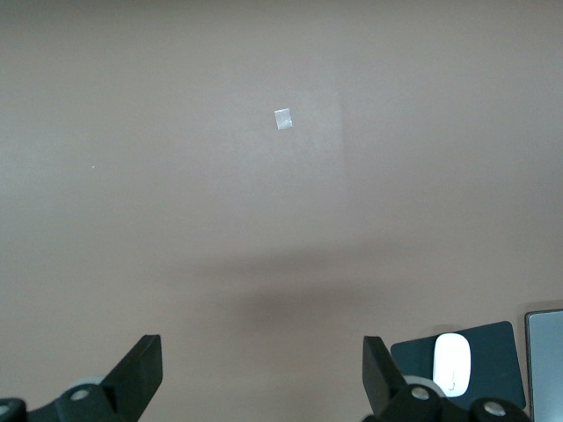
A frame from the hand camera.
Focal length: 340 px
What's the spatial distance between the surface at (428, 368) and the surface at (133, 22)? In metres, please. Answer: 0.751 meters
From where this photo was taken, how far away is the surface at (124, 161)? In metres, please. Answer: 0.564 meters
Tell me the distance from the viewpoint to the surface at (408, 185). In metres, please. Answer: 0.551 meters
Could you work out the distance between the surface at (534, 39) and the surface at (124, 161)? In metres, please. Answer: 0.675 meters
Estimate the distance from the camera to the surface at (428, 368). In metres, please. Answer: 0.577 meters
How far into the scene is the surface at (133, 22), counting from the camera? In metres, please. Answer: 0.538 meters
